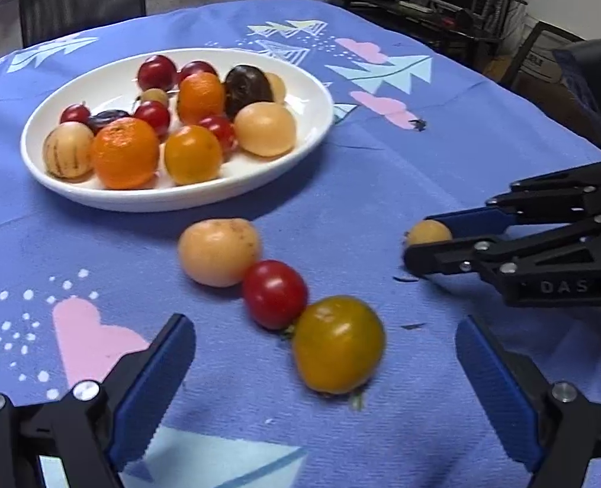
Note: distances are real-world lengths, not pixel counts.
The distance from pixel (x=600, y=263) to pixel (x=455, y=150) is 222 mm.
Going straight from pixel (x=487, y=392) to pixel (x=45, y=263) covers 225 mm.
Of pixel (x=455, y=150) and pixel (x=600, y=263), the one sitting further away is pixel (x=455, y=150).
